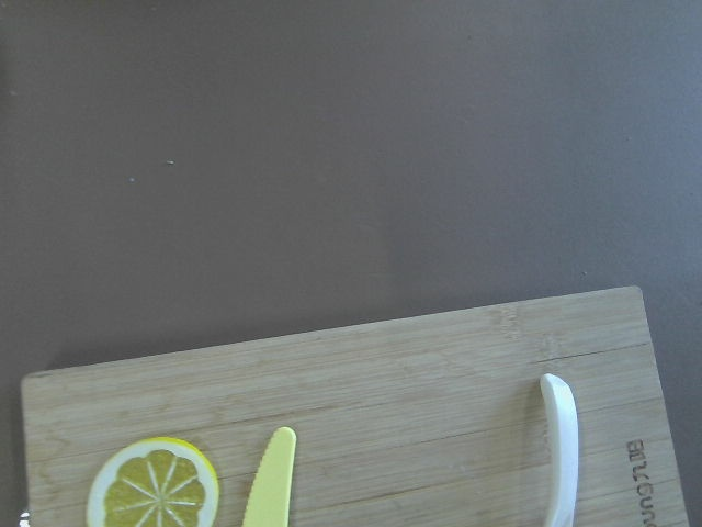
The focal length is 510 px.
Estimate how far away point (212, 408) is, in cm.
24.9
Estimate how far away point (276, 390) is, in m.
0.26
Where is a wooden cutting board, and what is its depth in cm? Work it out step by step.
Location: (418, 417)
Opposite edges: (27, 450), (664, 406)
Apparent span = √((664 − 27)² + (450 − 406)²) = 639 px
True span ≈ 32.9 cm
Distance = focal length × true span / apparent span = 510 × 32.9 / 639 = 26.3 cm
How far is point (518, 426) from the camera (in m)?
0.27
